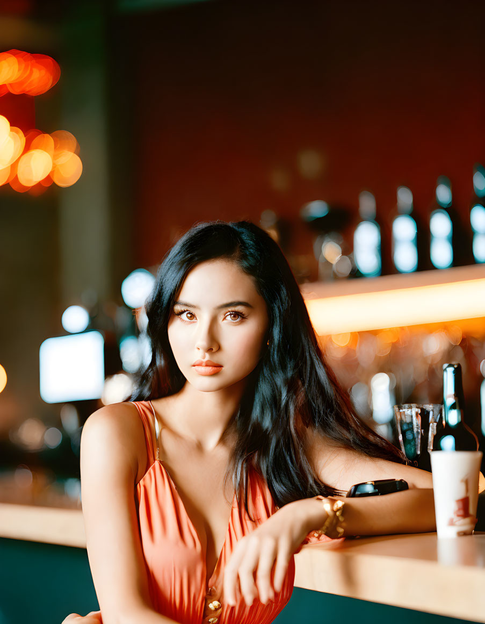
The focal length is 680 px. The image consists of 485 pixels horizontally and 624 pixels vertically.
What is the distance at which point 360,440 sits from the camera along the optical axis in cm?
132

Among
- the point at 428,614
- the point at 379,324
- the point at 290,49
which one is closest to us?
the point at 428,614

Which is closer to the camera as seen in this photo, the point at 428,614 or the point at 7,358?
the point at 428,614

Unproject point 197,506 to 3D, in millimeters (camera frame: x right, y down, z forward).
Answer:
(-78, 341, 1190)

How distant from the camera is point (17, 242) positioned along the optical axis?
4391mm

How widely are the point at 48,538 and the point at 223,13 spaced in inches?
112

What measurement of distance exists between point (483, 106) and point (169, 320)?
1946 millimetres

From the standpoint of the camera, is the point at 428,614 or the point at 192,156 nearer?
the point at 428,614

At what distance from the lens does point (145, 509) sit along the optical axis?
112 cm

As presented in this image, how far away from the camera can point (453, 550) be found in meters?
0.98

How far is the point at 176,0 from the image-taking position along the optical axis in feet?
12.1

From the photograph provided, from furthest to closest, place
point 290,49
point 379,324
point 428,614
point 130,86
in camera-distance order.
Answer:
point 130,86 > point 290,49 > point 379,324 > point 428,614

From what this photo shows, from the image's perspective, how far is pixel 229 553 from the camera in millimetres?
1152

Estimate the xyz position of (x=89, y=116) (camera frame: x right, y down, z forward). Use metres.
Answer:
(-0.95, -1.21, 4.18)

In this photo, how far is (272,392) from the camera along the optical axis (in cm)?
131

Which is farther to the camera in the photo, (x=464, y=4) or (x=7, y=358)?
(x=7, y=358)

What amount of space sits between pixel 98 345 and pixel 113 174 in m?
1.22

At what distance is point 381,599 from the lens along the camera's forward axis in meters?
0.95

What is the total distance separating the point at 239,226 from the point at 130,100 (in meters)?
2.98

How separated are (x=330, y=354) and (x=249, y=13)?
1.83 m

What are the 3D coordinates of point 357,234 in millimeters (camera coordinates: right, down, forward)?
(462, -313, 2719)

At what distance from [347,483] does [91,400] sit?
2.19 meters

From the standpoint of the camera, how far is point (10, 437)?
4129mm
